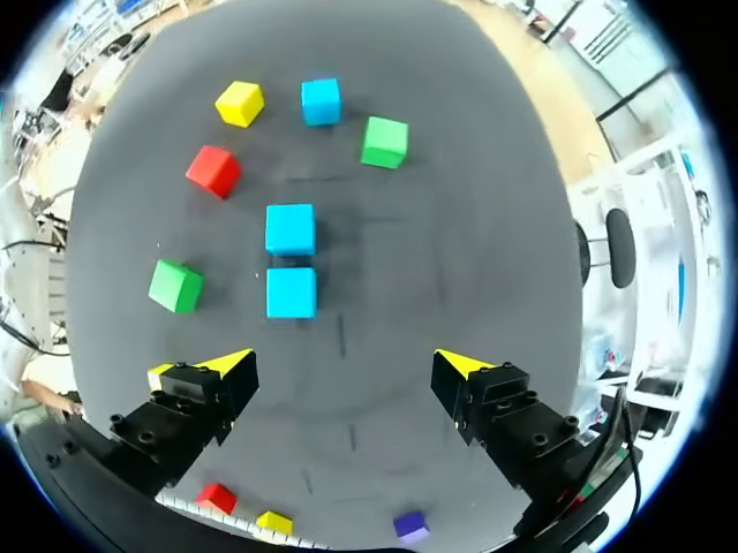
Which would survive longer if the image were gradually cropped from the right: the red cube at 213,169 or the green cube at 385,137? the red cube
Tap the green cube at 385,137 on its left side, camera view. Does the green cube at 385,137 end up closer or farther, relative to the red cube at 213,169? farther
